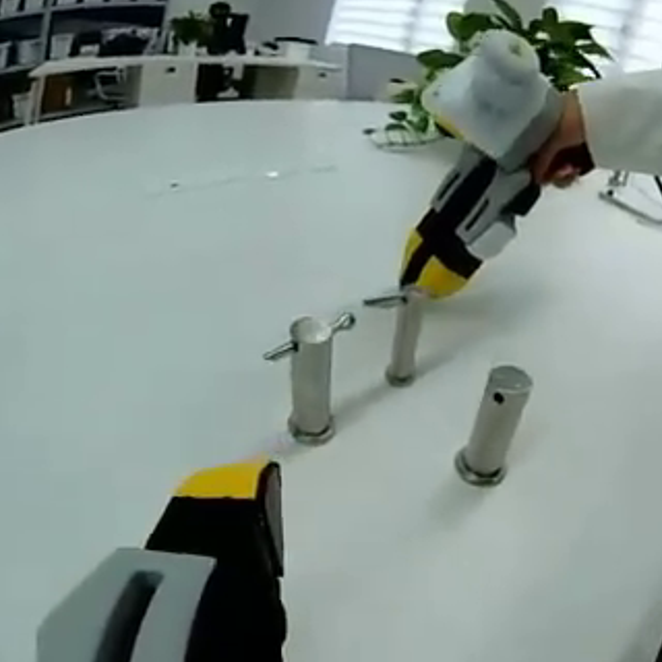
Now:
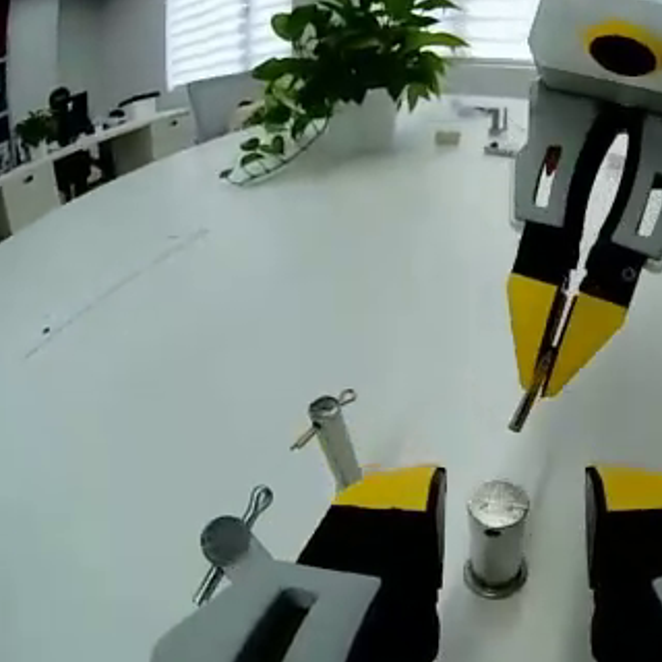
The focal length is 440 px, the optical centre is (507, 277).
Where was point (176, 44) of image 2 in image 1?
[346, 4]
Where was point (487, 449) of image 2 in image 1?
hidden
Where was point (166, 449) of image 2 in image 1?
[260, 299]
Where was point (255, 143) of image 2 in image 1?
[402, 116]
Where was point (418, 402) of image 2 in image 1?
[475, 341]
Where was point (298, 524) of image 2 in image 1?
[348, 380]
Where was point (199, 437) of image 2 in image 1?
[292, 300]
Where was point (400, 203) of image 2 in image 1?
hidden
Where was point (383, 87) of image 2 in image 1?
hidden
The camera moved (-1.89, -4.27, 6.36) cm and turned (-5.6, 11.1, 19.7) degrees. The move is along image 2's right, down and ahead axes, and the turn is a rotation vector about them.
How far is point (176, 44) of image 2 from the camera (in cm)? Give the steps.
In image 1: (346, 4)
Lens distortion: too large to triangulate
Depth ≈ 264.4 cm
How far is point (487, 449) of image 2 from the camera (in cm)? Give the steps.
In image 1: hidden, so can't triangulate
Depth ≈ 22.2 cm
